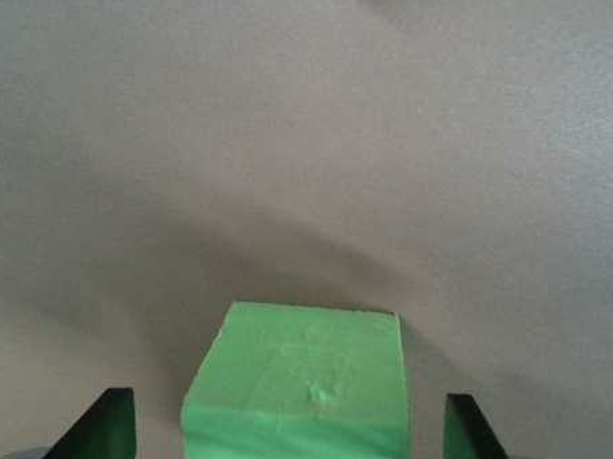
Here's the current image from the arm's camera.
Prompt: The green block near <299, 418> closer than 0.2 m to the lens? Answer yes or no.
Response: Yes.

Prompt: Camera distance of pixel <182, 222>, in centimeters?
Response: About 18.5 cm.

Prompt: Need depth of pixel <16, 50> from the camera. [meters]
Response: About 0.171 m.

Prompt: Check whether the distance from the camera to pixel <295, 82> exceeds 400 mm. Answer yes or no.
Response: No.

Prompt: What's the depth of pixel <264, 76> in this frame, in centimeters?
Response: About 16.6 cm.

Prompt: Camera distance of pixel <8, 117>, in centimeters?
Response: About 17.9 cm.

